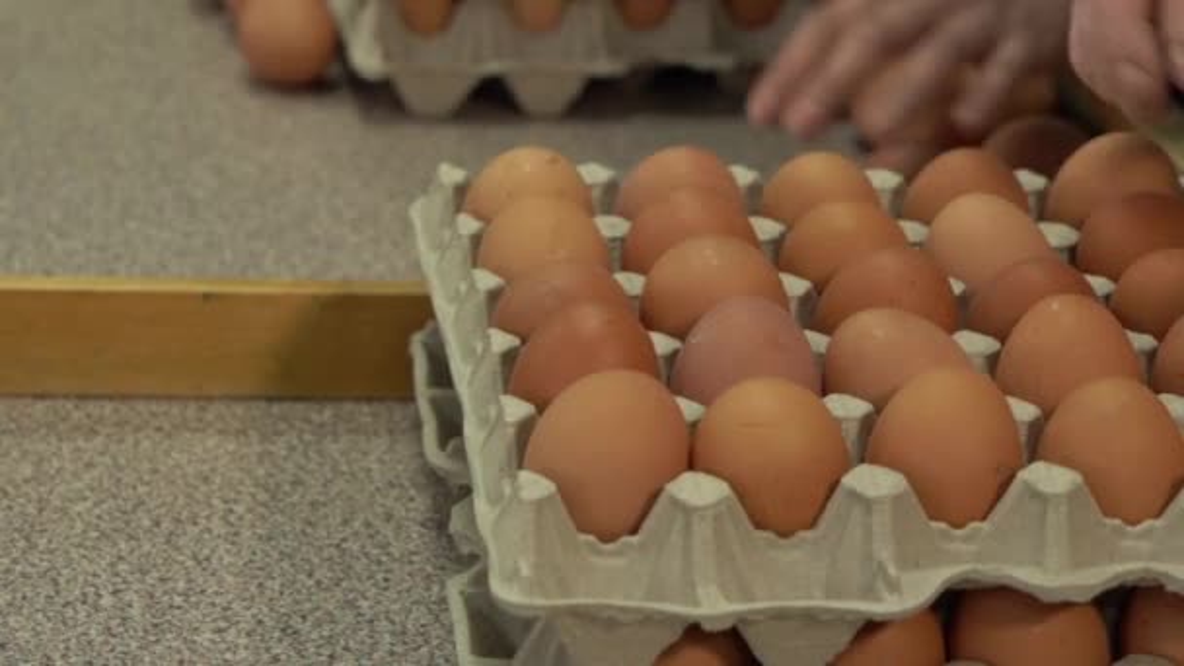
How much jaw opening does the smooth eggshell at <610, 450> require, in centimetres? about 4.7cm
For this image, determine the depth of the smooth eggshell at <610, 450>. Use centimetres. about 85.1cm
